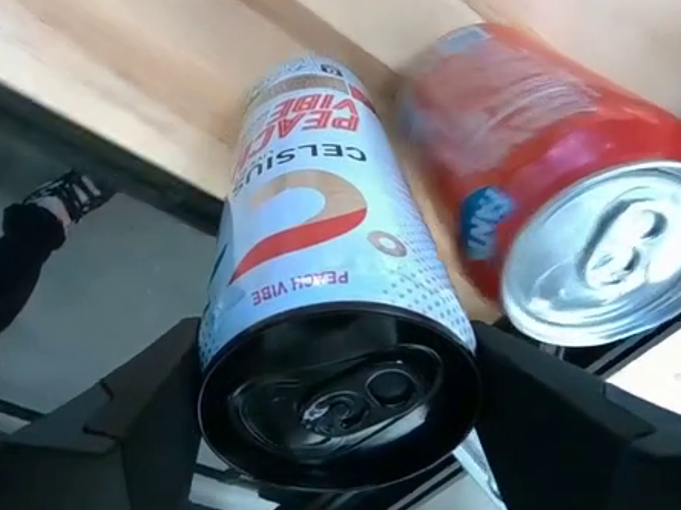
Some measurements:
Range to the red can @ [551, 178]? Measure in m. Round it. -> The depth of the red can @ [551, 178] is 0.12 m.
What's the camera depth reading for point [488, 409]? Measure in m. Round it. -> As far as I can tell, point [488, 409] is 0.09 m from the camera.
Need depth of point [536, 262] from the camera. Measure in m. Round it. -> Looking through the camera, point [536, 262] is about 0.13 m away.
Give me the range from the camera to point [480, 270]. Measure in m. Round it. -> The camera's distance to point [480, 270] comes out to 0.13 m.
